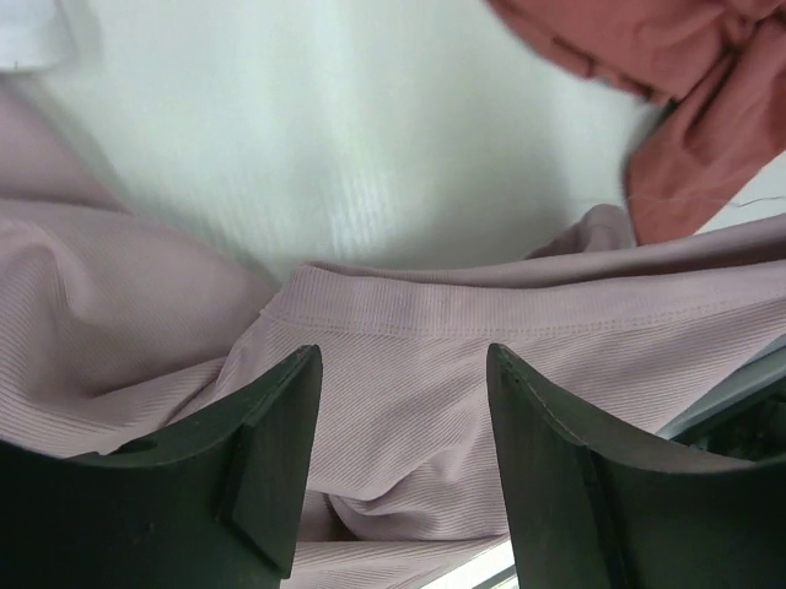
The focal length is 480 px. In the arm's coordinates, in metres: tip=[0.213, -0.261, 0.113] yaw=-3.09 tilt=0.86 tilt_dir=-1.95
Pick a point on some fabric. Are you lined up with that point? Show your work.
Fabric: pixel (710, 55)
Where the gripper would land if it went straight down: (339, 325)
Gap right in the image ~ 0.249 m
Gap up in the image ~ 0.151 m
Image right, in the arm's axes = (cos(yaw), sin(yaw)) = (cos(-3.09), sin(-3.09)) = (-0.999, -0.052)
Image up, in the arm's axes = (-sin(yaw), cos(yaw)) = (0.052, -0.999)
Move = gap right * image right + gap up * image up = 0.249 * (-0.999, -0.052) + 0.151 * (0.052, -0.999) = (-0.241, -0.164) m
Target = tip + move = (0.213, -0.261) + (-0.241, -0.164) = (-0.028, -0.425) m
Distance to move = sqrt((-0.241)**2 + (-0.164)**2) = 0.292 m
Lined up (within 0.02 m)? 0.292 >= 0.02, so no
